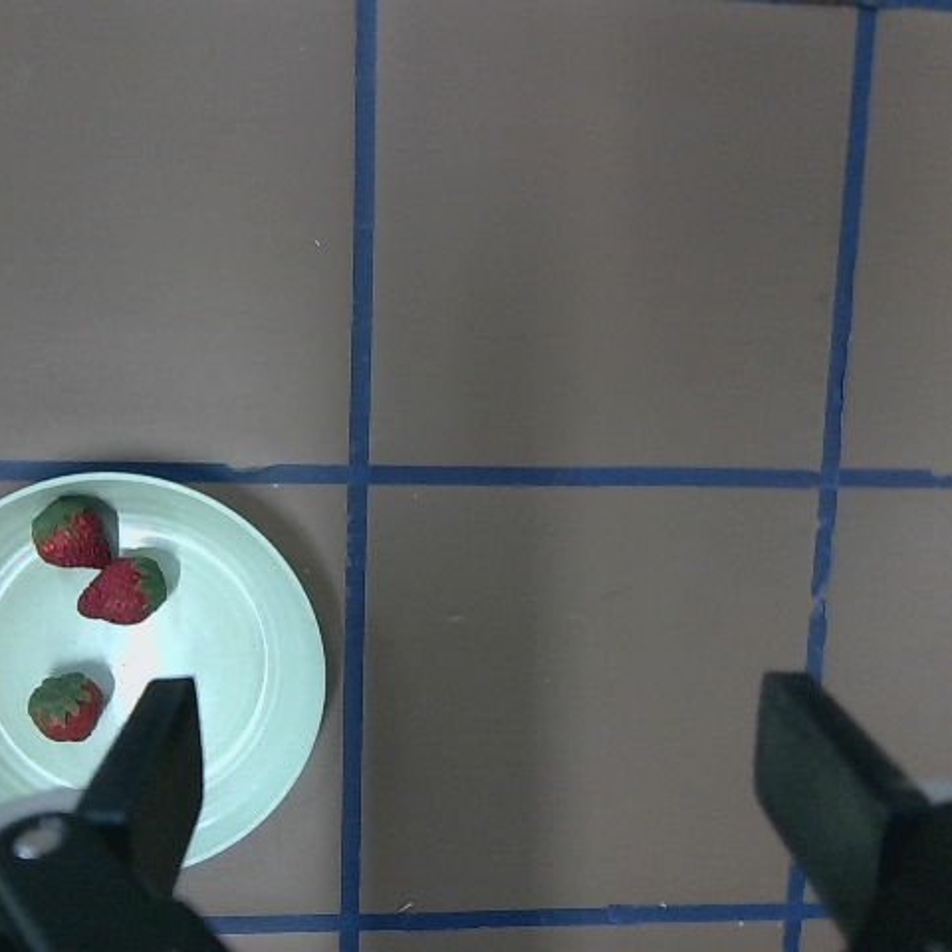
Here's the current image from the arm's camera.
Input: Is the strawberry located at (x=127, y=590) right of the gripper or left of it?
Output: left
Input: what is distance of the strawberry located at (x=127, y=590) to the camera
Output: 42.6 centimetres
